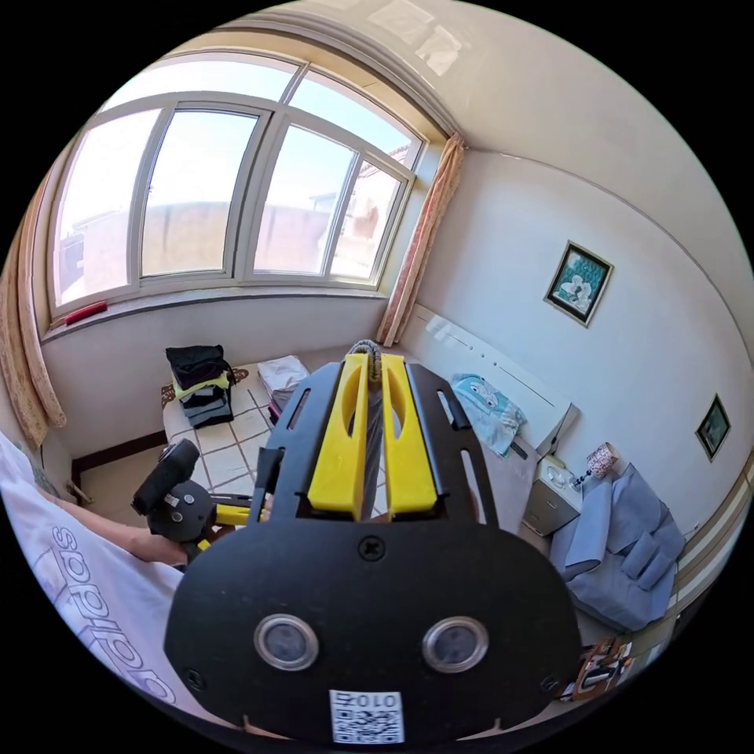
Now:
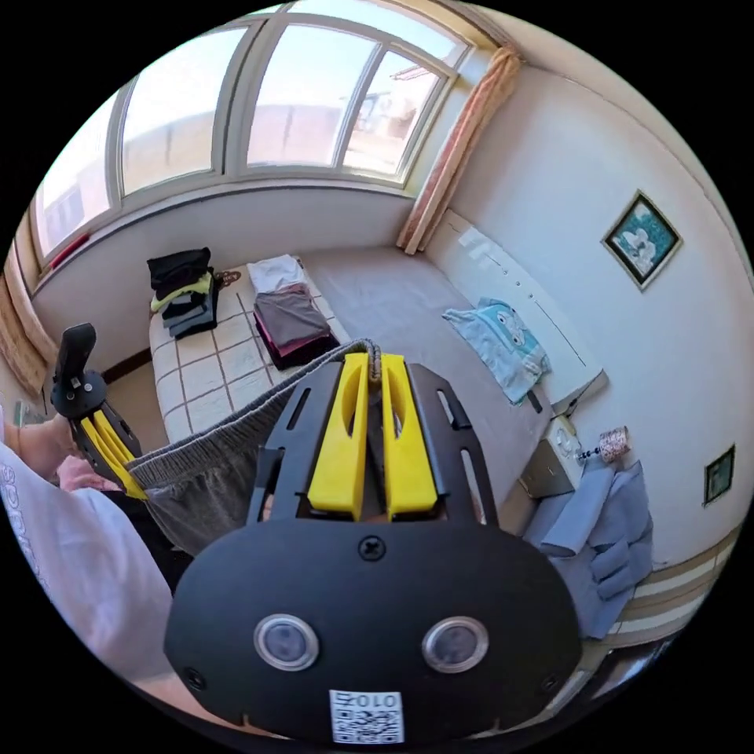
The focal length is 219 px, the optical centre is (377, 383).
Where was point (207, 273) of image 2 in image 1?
[225, 370]
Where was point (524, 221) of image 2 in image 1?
[478, 301]
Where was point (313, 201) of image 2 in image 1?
[308, 308]
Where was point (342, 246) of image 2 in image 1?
[331, 345]
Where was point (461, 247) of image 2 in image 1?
[428, 333]
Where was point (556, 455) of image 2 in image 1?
[552, 489]
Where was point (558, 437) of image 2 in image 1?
[549, 474]
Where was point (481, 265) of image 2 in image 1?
[447, 344]
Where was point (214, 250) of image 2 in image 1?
[226, 349]
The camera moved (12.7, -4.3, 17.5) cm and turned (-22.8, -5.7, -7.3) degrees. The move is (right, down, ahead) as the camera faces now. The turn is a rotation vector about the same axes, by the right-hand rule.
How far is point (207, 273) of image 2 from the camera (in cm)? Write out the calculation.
Match in image 1: (225, 370)
Lens distortion: too large to triangulate
Depth by eye ≈ 71.9 cm
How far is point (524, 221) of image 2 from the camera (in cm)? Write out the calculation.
Match in image 1: (478, 301)
Lens distortion: too large to triangulate
Depth by eye ≈ 113.5 cm
